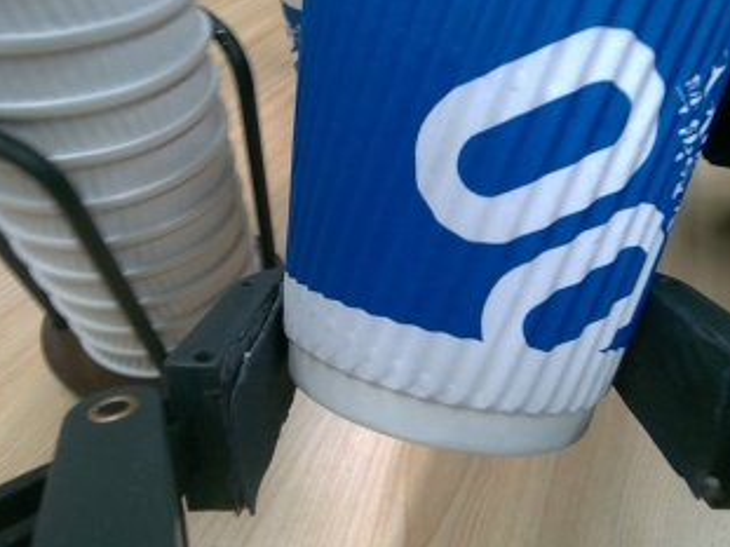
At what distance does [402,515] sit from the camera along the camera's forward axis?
188 mm

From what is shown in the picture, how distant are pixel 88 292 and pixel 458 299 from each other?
0.497ft

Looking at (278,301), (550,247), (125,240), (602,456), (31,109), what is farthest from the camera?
(602,456)

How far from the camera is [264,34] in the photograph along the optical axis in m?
0.454

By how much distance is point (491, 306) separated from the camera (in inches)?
2.50

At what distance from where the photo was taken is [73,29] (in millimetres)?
117

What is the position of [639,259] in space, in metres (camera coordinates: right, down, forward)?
(0.037, -0.002, 0.066)

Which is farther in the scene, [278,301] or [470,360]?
[278,301]

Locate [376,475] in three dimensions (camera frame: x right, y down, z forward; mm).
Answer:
(5, 79, 198)

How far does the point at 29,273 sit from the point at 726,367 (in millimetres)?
230

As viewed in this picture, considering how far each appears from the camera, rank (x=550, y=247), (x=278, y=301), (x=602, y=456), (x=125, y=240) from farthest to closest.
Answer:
1. (x=602, y=456)
2. (x=125, y=240)
3. (x=278, y=301)
4. (x=550, y=247)

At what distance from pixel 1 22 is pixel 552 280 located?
0.406 ft

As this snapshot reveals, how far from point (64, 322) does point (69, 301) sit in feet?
0.178

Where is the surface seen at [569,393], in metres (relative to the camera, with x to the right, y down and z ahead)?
(0.029, 0.017, 0.070)

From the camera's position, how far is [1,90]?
0.122 meters

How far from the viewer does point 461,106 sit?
2.19 inches

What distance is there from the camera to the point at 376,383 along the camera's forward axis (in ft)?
0.230

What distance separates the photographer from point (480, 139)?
5.6 cm

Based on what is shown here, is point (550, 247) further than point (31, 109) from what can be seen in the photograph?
No

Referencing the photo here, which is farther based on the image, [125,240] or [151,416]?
[125,240]

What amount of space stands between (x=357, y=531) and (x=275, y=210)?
0.182 meters

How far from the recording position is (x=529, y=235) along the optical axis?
0.060 m

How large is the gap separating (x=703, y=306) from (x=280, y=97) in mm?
356
